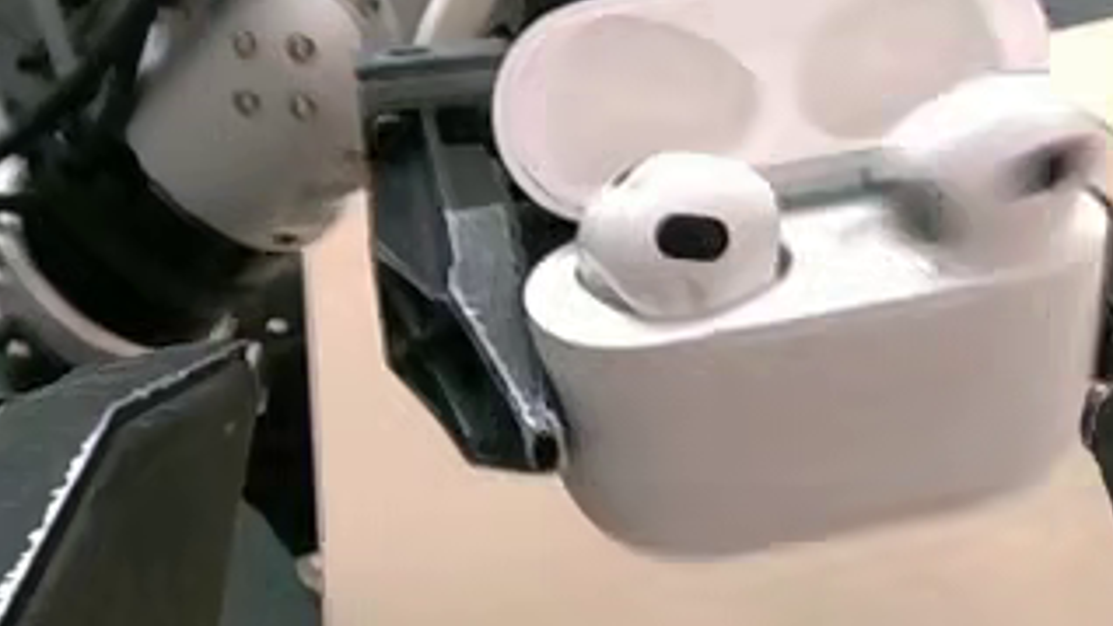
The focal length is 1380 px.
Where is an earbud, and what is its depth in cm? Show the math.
Position in the image: (684, 232)
Opposite edges: (579, 236), (778, 236)
Span in pixels = 778 - 579 = 199 px
True span ≈ 1.7 cm
Distance = focal length · true span / span in pixels = 1380 · 1.7 / 199 = 11.8 cm
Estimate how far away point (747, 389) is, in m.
0.12
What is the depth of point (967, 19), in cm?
13.1
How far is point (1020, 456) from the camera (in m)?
0.13
